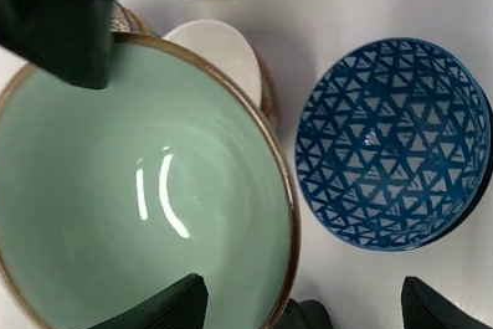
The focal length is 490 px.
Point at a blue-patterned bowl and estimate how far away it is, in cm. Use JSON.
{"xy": [398, 139], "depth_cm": 31.6}
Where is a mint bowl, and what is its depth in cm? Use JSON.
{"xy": [137, 195], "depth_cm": 19.6}
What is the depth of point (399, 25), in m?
0.340
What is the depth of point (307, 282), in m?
0.367
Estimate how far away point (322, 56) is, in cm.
36.7
